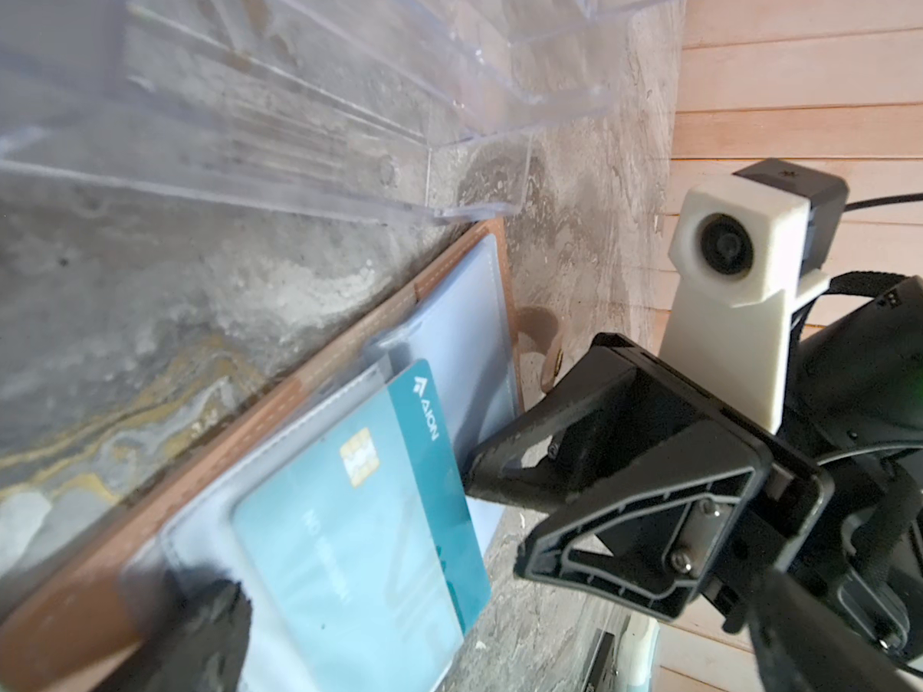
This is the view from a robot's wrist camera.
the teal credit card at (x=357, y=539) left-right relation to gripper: Left.
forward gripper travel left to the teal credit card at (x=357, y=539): 2.6 centimetres.
